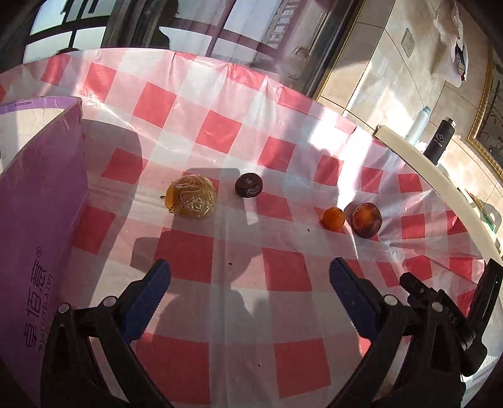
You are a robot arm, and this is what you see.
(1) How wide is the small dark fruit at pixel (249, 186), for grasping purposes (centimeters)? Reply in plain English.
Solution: Maybe 3.9 centimetres.
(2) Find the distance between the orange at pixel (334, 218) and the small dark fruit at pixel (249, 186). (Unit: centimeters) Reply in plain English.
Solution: It's about 14.2 centimetres.
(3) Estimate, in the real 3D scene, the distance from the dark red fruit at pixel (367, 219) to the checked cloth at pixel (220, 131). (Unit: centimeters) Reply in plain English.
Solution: Straight line: 28.8 centimetres.
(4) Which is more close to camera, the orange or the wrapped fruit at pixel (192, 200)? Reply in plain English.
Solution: The wrapped fruit, I think.
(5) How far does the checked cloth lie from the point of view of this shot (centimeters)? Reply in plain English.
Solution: About 27.5 centimetres.
